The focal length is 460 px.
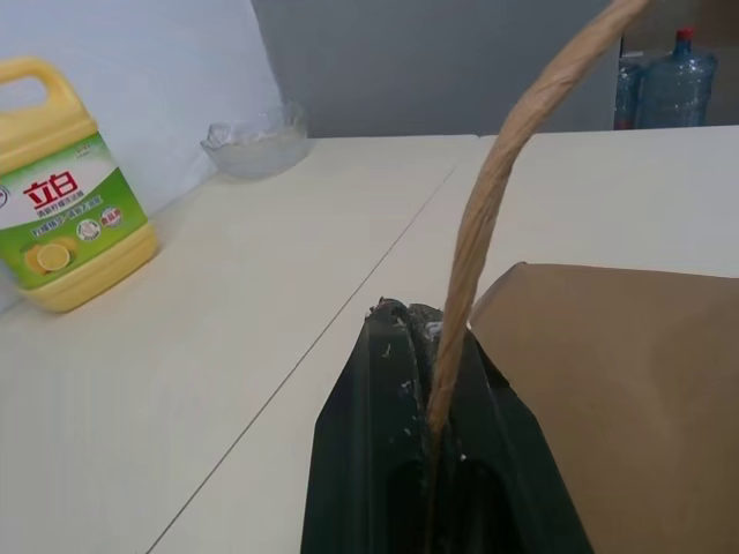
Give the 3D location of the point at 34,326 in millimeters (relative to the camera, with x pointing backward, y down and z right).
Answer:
(-460, 49, -342)

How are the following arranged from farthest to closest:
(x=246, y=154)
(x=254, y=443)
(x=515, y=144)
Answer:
(x=246, y=154)
(x=254, y=443)
(x=515, y=144)

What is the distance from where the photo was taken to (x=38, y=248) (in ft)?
1.38

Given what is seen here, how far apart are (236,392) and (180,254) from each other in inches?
10.12

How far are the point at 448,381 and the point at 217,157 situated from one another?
25.34 inches

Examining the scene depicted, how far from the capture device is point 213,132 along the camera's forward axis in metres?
0.70

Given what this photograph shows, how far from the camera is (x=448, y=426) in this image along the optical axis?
0.197ft

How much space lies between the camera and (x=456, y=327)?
0.209 feet

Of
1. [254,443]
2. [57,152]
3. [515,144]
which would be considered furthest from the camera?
[57,152]

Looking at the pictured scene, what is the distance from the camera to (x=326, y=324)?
0.35 meters

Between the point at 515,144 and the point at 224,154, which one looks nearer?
the point at 515,144

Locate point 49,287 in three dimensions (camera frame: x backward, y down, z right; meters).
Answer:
(-0.438, 0.010, -0.311)

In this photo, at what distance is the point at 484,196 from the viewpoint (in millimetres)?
56

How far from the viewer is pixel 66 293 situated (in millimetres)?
450

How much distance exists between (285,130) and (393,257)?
32.7cm

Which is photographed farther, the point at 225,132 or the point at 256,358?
the point at 225,132

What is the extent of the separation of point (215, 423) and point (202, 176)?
497mm

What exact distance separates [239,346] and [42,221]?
0.777ft

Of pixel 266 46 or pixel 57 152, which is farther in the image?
pixel 266 46

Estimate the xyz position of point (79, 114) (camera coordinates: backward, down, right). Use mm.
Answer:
(-434, -158, -279)

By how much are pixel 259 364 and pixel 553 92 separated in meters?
0.31

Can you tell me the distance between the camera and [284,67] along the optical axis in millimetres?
773

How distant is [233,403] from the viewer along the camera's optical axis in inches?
12.13
